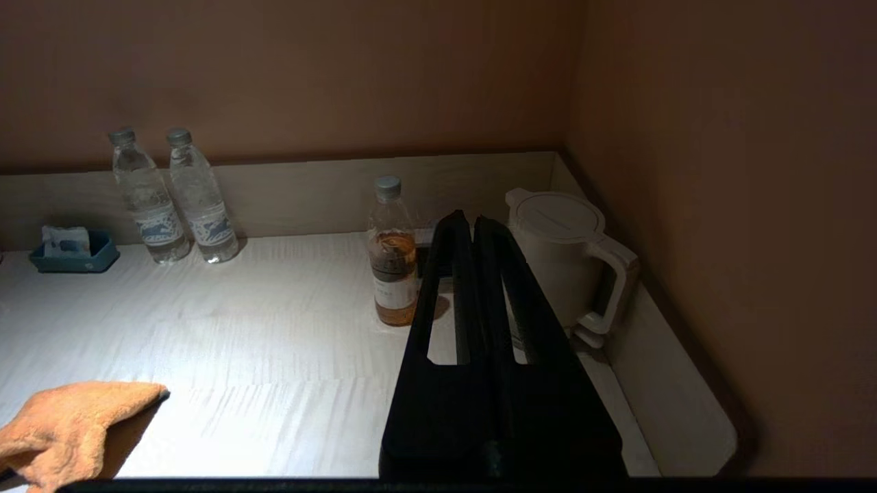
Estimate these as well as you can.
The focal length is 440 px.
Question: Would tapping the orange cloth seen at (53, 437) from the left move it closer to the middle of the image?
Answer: Yes.

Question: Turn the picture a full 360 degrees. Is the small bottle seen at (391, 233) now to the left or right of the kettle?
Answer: Left.

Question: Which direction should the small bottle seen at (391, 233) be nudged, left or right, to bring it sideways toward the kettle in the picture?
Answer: Right.

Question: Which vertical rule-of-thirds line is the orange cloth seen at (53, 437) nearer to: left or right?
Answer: Left.

